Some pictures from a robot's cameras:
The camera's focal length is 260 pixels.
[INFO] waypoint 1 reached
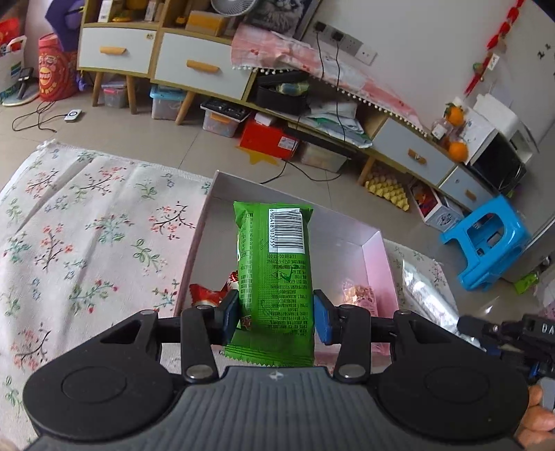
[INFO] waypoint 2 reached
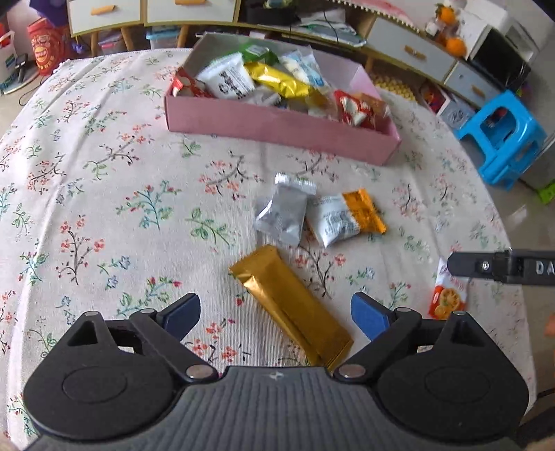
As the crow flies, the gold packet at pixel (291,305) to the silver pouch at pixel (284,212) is 7 cm.
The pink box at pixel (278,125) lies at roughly 23 cm from the camera.
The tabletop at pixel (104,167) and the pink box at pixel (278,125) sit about 17 cm from each other.
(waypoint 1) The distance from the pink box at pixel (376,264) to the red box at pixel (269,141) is 75 cm.
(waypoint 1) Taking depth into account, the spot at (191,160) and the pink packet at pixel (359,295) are 74 cm apart.
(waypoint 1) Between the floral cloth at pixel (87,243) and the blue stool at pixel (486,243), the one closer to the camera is the floral cloth.
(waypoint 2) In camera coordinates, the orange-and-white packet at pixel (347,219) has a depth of 21 cm.
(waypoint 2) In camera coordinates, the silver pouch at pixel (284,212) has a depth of 19 cm.
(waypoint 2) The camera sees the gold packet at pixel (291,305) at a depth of 17 cm.
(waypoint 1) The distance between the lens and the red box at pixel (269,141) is 95 cm.
